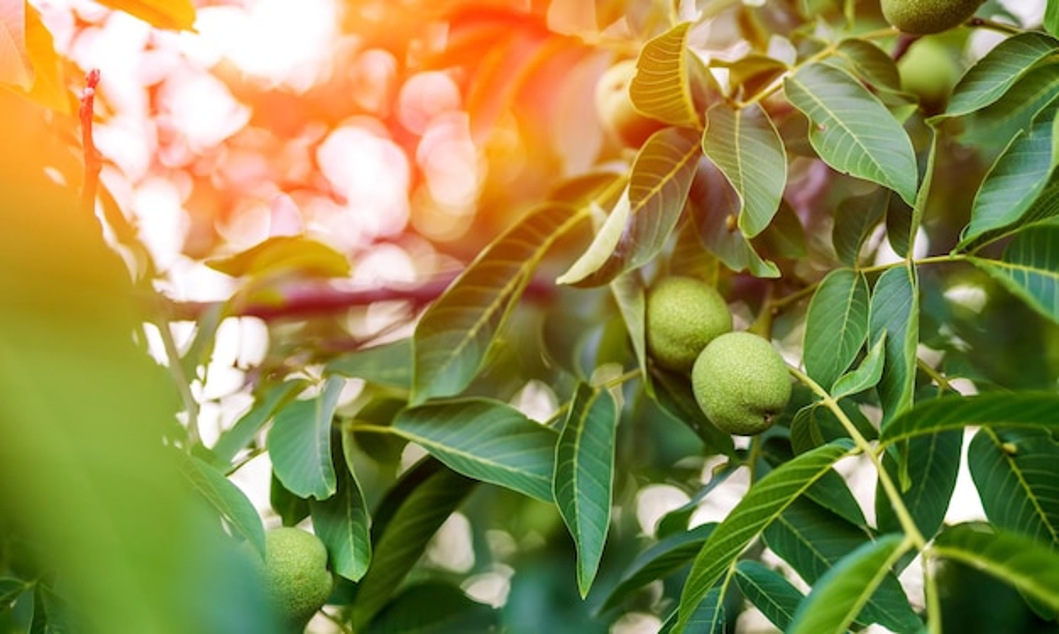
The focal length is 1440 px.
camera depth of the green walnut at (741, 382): 25 inches.
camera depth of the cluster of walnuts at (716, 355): 26 inches.
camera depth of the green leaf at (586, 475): 25 inches.
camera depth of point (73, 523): 15 inches.
